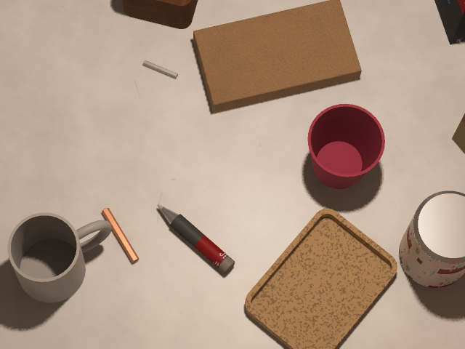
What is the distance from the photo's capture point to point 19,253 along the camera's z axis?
4.914ft

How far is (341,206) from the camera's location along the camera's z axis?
1.555 metres

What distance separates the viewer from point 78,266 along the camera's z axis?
146.1cm

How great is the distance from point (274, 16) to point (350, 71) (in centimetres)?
10.3

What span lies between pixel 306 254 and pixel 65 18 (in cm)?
37.2

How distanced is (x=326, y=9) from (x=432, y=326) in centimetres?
36.2

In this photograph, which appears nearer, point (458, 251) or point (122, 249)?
point (458, 251)

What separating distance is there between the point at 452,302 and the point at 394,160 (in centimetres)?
16.4

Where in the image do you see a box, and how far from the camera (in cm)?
(276, 55), 157.9 cm

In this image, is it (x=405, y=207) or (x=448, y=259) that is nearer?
(x=448, y=259)

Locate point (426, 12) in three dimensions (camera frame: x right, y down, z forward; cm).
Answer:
(21.4, -17.9, 162.7)

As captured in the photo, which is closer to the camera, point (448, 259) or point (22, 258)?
point (448, 259)

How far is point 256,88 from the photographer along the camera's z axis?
5.138 feet

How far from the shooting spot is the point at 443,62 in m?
1.609

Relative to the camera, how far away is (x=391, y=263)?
152.3 centimetres

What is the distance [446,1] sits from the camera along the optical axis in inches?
62.46

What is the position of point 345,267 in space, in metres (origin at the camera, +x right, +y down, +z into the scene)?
(0.118, 0.097, 1.531)

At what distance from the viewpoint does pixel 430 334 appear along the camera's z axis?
151.5cm
